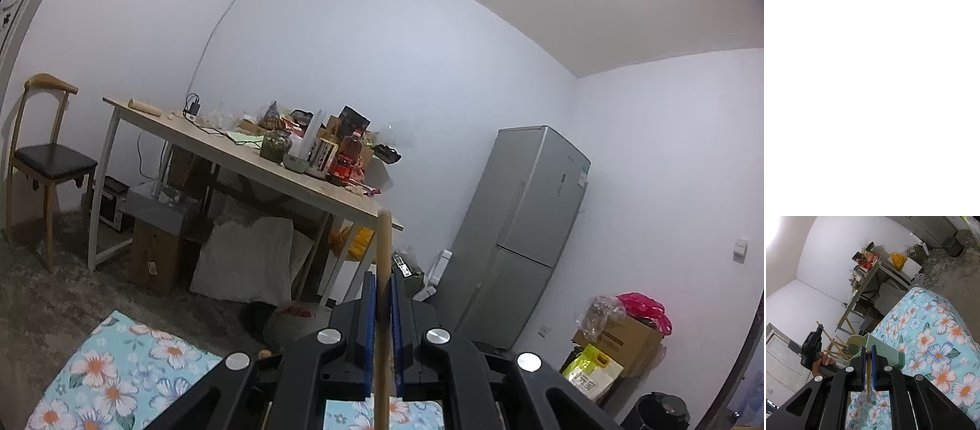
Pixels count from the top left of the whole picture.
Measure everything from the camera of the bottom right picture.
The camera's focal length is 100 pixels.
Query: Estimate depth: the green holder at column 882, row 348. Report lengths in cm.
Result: The camera is 28 cm from the green holder at column 882, row 348.
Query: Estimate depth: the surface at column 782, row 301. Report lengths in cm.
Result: The camera is 162 cm from the surface at column 782, row 301.
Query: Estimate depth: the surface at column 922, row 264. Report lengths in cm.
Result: The camera is 148 cm from the surface at column 922, row 264.
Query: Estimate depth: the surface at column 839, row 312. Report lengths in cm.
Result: The camera is 246 cm from the surface at column 839, row 312.
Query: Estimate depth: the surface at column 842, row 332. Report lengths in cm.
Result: The camera is 215 cm from the surface at column 842, row 332.
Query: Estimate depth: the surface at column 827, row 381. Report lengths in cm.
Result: The camera is 7 cm from the surface at column 827, row 381.
